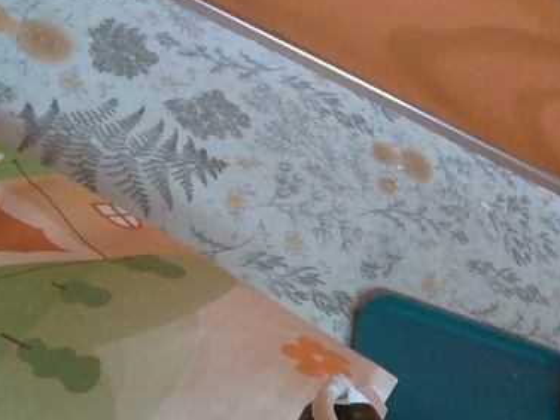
Of the spot at (45, 335) and the spot at (516, 122), the lower depth value goes to the spot at (45, 335).
From the spot at (466, 130) to the spot at (522, 222) it is 0.130 m.
Of the spot at (466, 130) and the spot at (331, 317), the one in front from the camera's view is the spot at (331, 317).
Given the spot at (522, 222) and the spot at (21, 55), the farther one from the lens is the spot at (522, 222).
The distance between the lens and the spot at (472, 43) is 0.600 m.
The distance of the spot at (516, 122) from the spot at (331, 317) is about 0.375 m.
